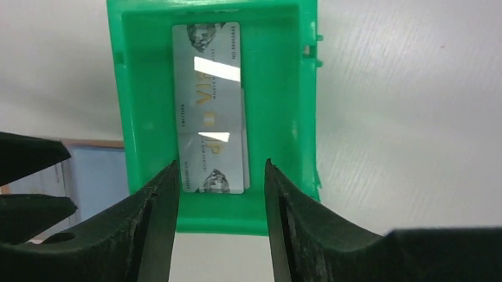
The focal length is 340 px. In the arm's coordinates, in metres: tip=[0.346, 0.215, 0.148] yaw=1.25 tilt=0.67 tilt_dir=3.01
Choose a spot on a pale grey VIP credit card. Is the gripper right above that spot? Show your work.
Pale grey VIP credit card: pixel (207, 48)
Spot straight below the gripper: (251, 116)
Error right in the picture: about -0.035 m
Error up in the picture: about 0.056 m
Picture right, in the arm's axes = (cos(yaw), sin(yaw)) = (cos(1.25), sin(1.25)) = (0.315, 0.949)
Picture up, in the arm's axes = (-sin(yaw), cos(yaw)) = (-0.949, 0.315)
Move = error right * picture right + error up * picture up = -0.035 * (0.315, 0.949) + 0.056 * (-0.949, 0.315) = (-0.064, -0.016) m
New position = tip + move = (0.346, 0.215) + (-0.064, -0.016) = (0.282, 0.199) m
Distance to move = sqrt((-0.064)^2 + (-0.016)^2) = 0.066 m
Lined up (within 0.02 m)? 0.066 >= 0.02, so no
